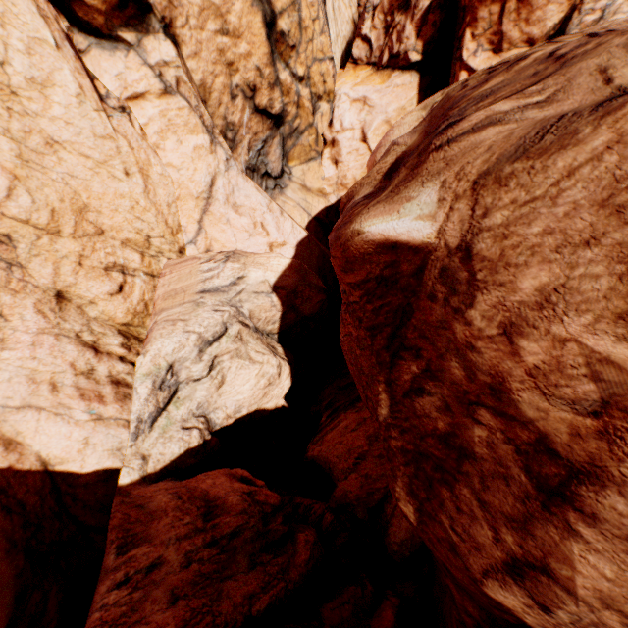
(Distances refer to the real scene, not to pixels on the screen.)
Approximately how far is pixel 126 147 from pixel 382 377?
14.7 m

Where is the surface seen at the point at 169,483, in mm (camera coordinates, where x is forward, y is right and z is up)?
(8922, -4112, -4809)

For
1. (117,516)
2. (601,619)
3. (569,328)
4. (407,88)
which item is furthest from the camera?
(407,88)

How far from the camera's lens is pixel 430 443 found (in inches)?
215

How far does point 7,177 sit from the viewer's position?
10219mm

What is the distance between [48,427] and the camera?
9.23 meters

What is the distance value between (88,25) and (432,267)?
19.0 meters

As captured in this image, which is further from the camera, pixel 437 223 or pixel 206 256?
pixel 206 256

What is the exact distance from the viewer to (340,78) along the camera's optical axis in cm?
2583

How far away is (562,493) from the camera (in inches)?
142

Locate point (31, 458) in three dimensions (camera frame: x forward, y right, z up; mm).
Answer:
(8648, -7770, -3986)

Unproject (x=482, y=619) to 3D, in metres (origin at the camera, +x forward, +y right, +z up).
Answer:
(5.70, 3.05, -5.55)

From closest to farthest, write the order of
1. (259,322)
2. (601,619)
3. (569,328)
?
(569,328)
(601,619)
(259,322)

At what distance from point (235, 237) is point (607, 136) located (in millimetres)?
15325

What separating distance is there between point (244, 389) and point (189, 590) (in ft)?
21.2

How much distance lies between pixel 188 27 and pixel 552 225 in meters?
20.0

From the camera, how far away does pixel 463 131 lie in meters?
5.41

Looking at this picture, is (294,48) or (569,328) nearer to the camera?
(569,328)

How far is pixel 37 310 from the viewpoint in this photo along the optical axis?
1039 cm

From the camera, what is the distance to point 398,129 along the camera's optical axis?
1353 centimetres

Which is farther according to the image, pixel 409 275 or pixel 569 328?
pixel 409 275

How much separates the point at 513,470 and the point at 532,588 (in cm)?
170

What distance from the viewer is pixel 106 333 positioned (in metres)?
12.1
